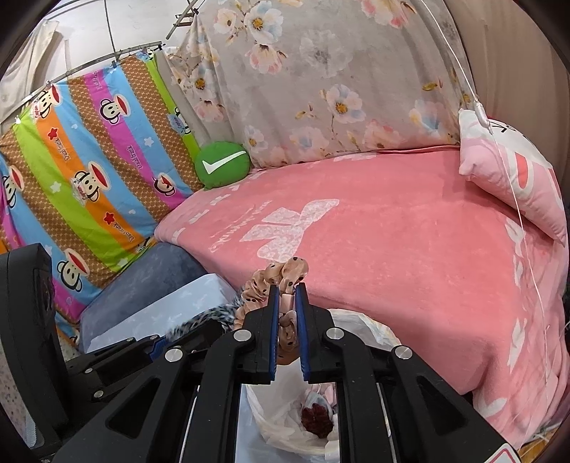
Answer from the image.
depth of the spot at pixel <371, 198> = 0.57 m
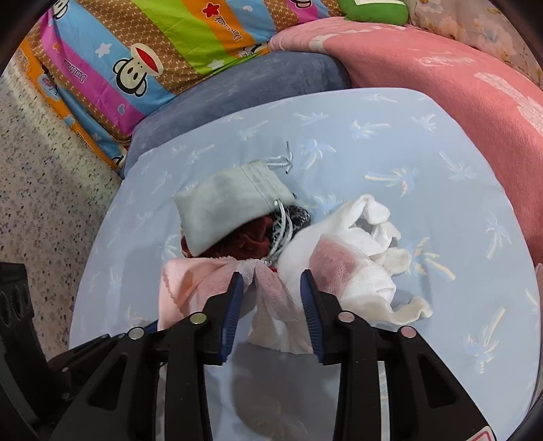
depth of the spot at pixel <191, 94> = 0.63 m
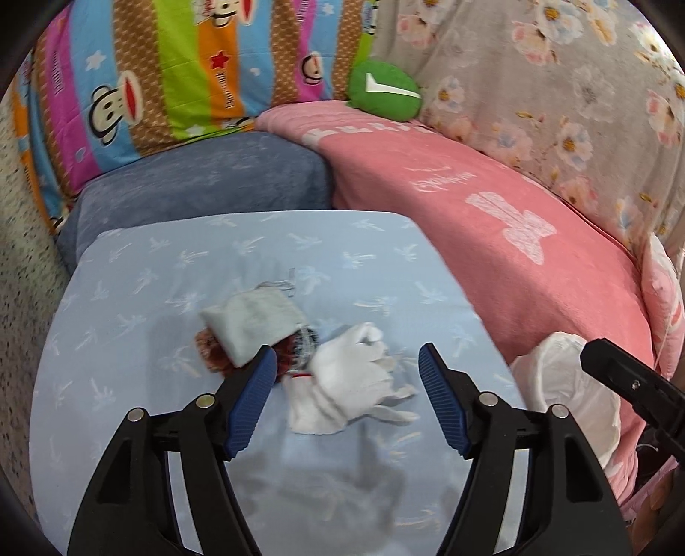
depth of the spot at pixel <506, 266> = 0.42 m
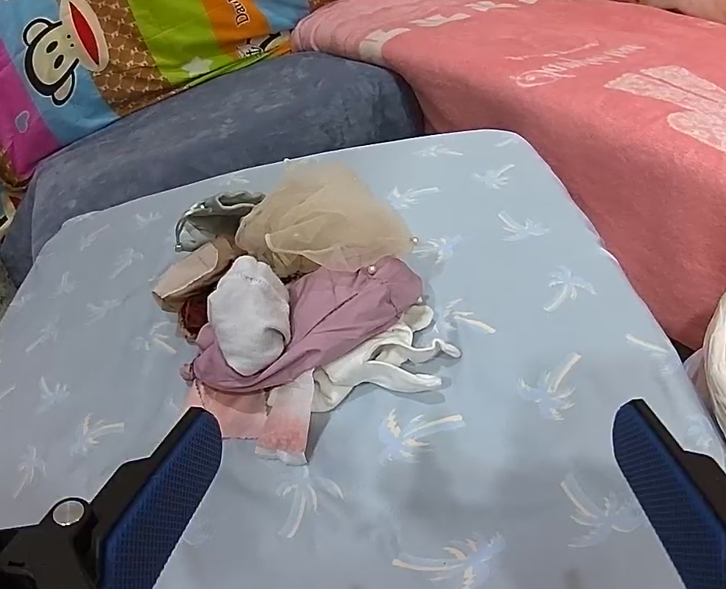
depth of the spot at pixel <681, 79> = 0.51 m
